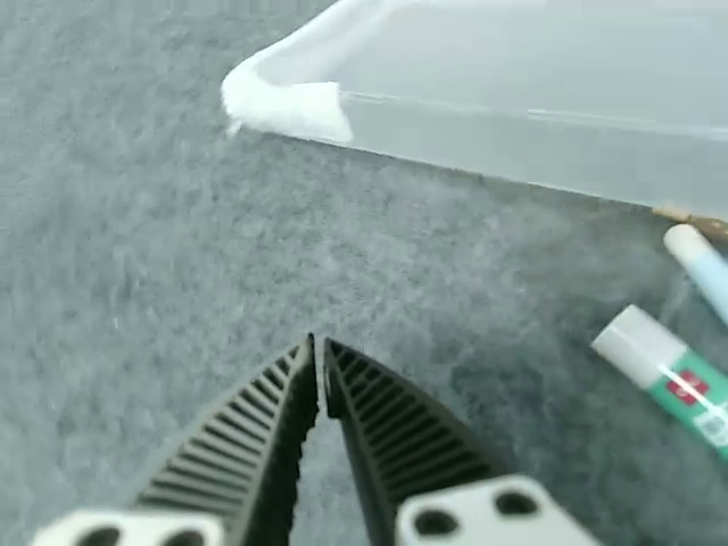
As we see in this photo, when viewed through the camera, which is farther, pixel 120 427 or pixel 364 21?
pixel 364 21

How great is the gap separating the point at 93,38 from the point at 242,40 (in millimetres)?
98

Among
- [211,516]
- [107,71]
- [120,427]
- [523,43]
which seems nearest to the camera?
[211,516]

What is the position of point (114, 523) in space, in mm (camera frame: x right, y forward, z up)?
(-35, 71, -34)

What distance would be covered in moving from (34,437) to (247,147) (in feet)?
0.53

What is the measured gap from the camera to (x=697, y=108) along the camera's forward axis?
22.2 cm

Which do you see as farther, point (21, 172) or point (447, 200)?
point (21, 172)

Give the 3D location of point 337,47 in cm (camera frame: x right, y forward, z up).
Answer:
(-1.5, 27.8, 12.3)

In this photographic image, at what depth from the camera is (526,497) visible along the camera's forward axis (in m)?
0.07

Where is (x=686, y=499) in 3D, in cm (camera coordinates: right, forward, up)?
(10.5, 16.7, -7.3)

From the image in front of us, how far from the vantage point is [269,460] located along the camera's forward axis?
8.9cm

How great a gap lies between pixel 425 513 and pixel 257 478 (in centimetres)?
2.8

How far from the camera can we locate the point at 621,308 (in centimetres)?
19.9

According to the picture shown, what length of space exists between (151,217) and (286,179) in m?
0.07

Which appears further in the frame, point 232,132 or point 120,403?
point 232,132

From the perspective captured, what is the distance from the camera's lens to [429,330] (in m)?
0.21

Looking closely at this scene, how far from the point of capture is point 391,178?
0.807ft

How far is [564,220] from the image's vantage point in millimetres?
224

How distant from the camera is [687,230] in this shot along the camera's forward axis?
0.649 feet

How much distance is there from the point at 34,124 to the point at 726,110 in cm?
35.1

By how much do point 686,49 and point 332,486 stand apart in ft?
0.81

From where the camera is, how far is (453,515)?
0.07 meters

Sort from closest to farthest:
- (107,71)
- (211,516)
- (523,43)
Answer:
(211,516) < (523,43) < (107,71)
